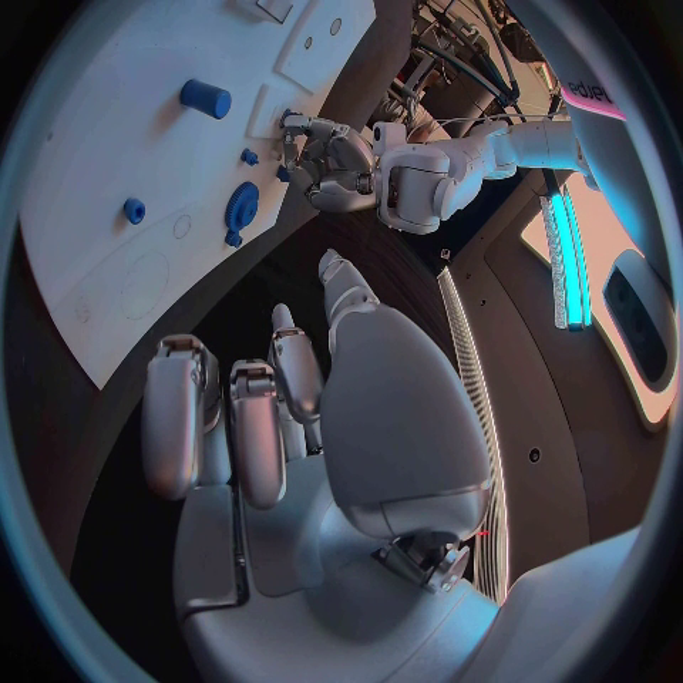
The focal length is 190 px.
- depth to the spot at (355, 232): 176 centimeters.
- front-most of the spot at (507, 345), the spot at (451, 231): The spot at (507, 345).
- the spot at (355, 232) / the spot at (451, 231) distance: 163 centimeters.
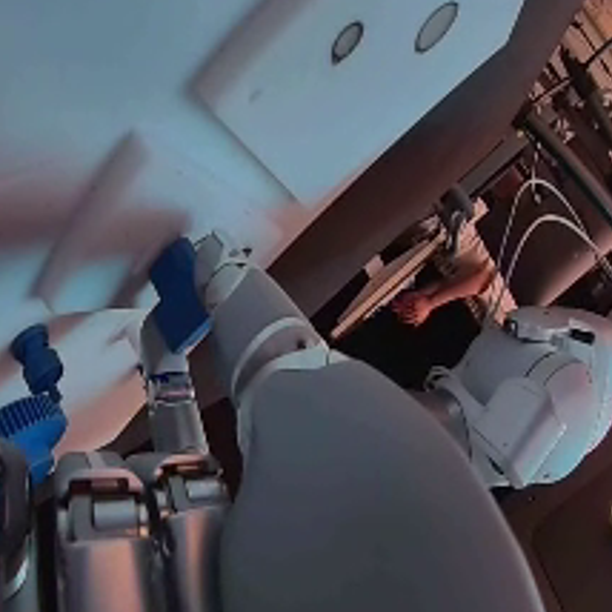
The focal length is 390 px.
- depth to the spot at (10, 190): 7 centimeters.
- front-most of the spot at (387, 7), the spot at (556, 530): The spot at (387, 7).
- the spot at (556, 530) / the spot at (101, 193) distance: 273 centimeters.
